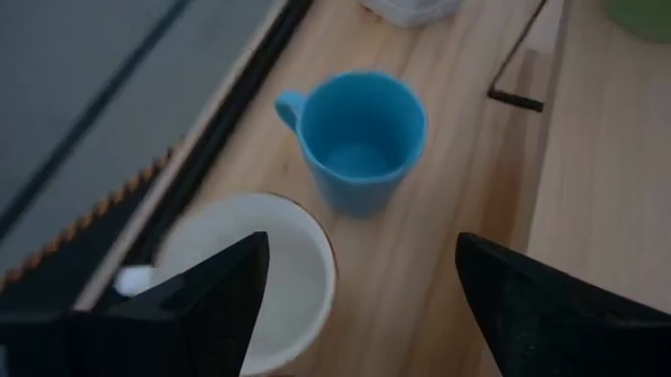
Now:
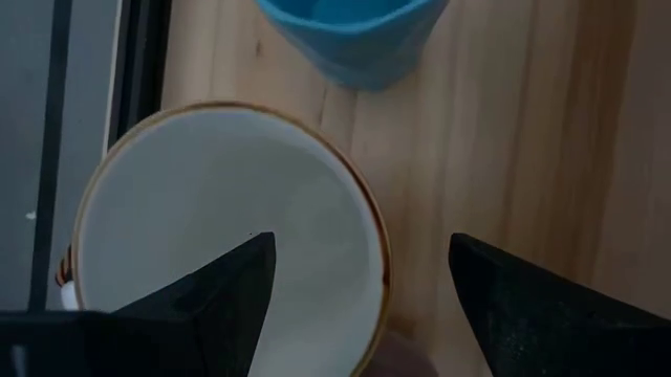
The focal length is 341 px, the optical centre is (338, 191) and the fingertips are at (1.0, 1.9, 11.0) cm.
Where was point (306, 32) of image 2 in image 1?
[324, 173]
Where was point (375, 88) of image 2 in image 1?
[356, 216]
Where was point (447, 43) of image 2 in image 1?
[403, 204]
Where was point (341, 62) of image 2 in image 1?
[338, 196]
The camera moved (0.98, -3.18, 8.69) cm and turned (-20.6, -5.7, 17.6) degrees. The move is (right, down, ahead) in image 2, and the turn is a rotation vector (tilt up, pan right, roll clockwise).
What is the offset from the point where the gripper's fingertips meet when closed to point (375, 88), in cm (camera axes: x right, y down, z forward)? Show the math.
In image 1: (356, 216)
Lens distortion: small
Corrected for the turn = (356, 216) rotated by (20.6, 5.7, -17.6) degrees = (379, 79)
Shift in y = 79 − 88 = -9 px, too small to triangulate
Depth ≈ 18.8 cm
Right of the camera = (x − centre x) × depth / focal length = (375 − 338) × 18.8 / 341 = 2.0 cm
Down from the camera = (y − centre y) × depth / focal length = (88 − 191) × 18.8 / 341 = -5.7 cm
Offset = (right, down, depth) − fingertips = (2.0, -5.7, 18.8) − (1.0, 1.9, 11.0) = (1.0, -7.6, 7.8) cm
Would the fingertips close on that exact spot? no
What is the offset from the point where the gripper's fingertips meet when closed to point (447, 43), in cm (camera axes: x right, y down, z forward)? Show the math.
In image 1: (403, 204)
Lens distortion: small
Corrected for the turn = (403, 204) rotated by (20.6, 5.7, -17.6) degrees = (425, 50)
Shift in x = 425 − 447 = -22 px
Pixels from centre = 425 − 338 = 87 px
Depth = (focal length × move right − pixels from centre × move ahead) / shift = (341 × 0.98 − 87 × 8.69) / (-22) = (334.18 − 756.03) / (-22) = -421.85 / (-22) = 19.2 cm
Right of the camera = (x − centre x) × depth / focal length = (447 − 338) × 19.2 / 341 = 6.1 cm
Down from the camera = (y − centre y) × depth / focal length = (43 − 191) × 19.2 / 341 = -8.3 cm
Offset = (right, down, depth) − fingertips = (6.1, -8.3, 19.2) − (1.0, 1.9, 11.0) = (5.1, -10.2, 8.2) cm
Would the fingertips close on that exact spot? no
